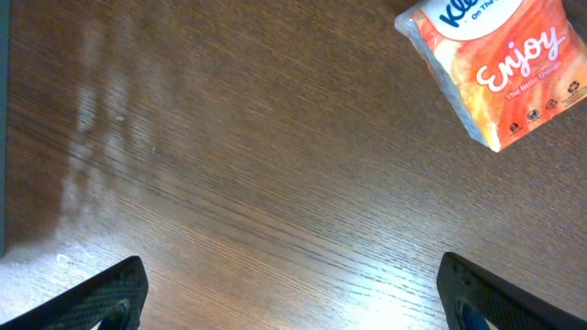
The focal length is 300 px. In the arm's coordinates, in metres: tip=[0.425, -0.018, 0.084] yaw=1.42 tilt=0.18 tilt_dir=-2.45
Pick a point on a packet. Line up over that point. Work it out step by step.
Packet: at (502, 49)
Spot straight below the gripper: (314, 172)
Error right in the image ≈ 0.075 m
Error up in the image ≈ 0.068 m
Image right, in the arm's axes = (cos(yaw), sin(yaw)) = (cos(1.42), sin(1.42)) = (0.150, 0.989)
Image up, in the arm's axes = (-sin(yaw), cos(yaw)) = (-0.989, 0.150)
Move = error right * image right + error up * image up = 0.075 * (0.150, 0.989) + 0.068 * (-0.989, 0.150) = (-0.056, 0.084) m
Target = tip + move = (0.425, -0.018) + (-0.056, 0.084) = (0.369, 0.066) m
Distance to move = sqrt((-0.056)^2 + 0.084^2) = 0.101 m
Lined up before moving (within 0.02 m)? 0.101 >= 0.02, so no
